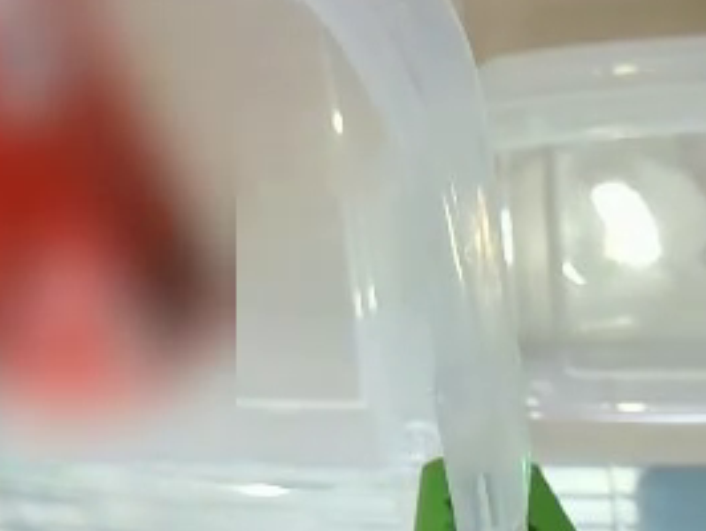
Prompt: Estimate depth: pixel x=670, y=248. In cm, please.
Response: 33.5 centimeters.

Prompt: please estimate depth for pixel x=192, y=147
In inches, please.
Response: 13.4 inches.

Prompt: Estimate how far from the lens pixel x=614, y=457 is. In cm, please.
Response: 38.3 centimeters.

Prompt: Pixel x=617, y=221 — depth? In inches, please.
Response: 13.2 inches.

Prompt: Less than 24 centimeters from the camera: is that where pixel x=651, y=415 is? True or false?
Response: False.

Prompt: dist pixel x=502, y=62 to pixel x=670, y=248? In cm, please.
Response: 9.4 centimeters.

